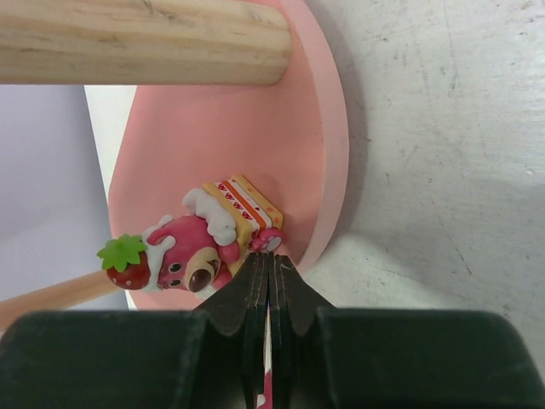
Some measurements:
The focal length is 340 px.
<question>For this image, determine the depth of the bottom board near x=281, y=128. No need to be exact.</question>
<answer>14 cm</answer>
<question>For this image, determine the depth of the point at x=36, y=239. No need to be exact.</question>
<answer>51 cm</answer>
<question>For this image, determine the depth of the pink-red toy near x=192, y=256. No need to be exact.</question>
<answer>14 cm</answer>
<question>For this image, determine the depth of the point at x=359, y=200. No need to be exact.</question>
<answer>16 cm</answer>
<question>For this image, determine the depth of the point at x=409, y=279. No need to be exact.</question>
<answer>14 cm</answer>
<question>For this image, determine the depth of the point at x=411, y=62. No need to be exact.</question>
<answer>12 cm</answer>
